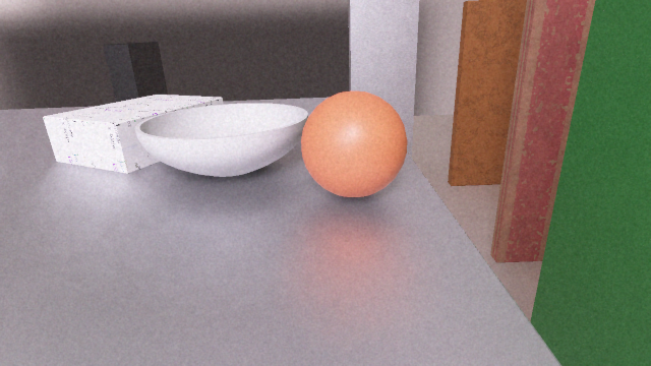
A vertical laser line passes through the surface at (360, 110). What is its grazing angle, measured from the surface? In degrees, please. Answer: 52
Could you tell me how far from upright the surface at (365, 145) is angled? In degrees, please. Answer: 13
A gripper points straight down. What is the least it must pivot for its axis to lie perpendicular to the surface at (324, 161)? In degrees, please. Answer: 89
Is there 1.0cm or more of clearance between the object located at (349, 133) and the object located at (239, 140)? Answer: Yep.
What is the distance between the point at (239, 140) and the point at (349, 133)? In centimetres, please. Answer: 7.8
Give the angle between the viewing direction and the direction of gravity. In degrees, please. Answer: 68
